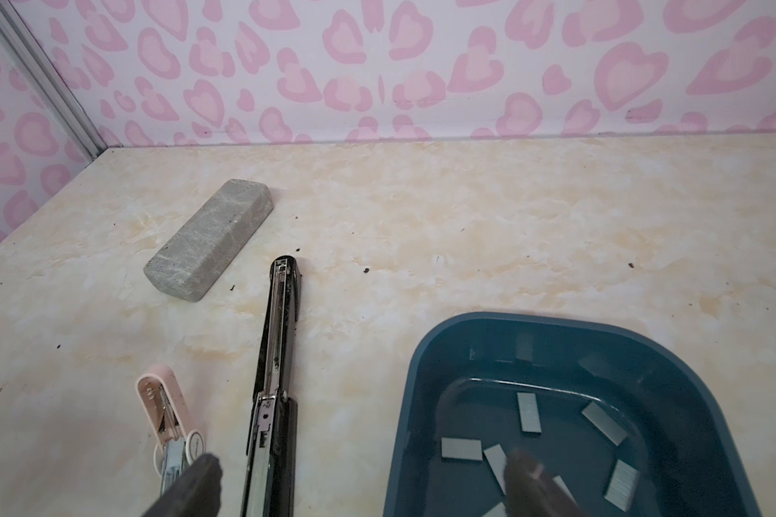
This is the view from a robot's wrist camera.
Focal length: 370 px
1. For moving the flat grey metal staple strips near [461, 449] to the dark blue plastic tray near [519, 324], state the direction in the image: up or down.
up
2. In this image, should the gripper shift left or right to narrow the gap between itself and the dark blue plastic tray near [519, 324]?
right
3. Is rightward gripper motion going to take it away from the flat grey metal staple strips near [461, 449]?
no
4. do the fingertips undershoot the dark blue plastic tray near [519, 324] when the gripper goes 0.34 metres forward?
no
